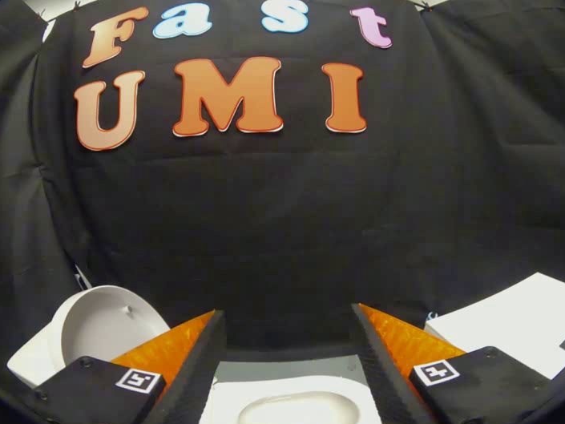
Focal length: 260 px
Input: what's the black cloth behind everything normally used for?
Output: It's normally hung as a backdrop to cover whatever is behind it.
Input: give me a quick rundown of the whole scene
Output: A black cloth hangs across the back with colorful cutout letters near the top. A white round, hollow object sits at lower left, a white flat-sided object at lower right, and a white item with a rounded recess at bottom center. Two gripper fingers with orange parts and square black-and-white markers come in from the bottom.
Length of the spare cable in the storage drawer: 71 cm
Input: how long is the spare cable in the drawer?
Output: The spare cable is 71 cm long.
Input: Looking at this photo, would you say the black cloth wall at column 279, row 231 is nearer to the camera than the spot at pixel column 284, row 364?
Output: yes
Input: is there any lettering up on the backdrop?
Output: Yes, there is.
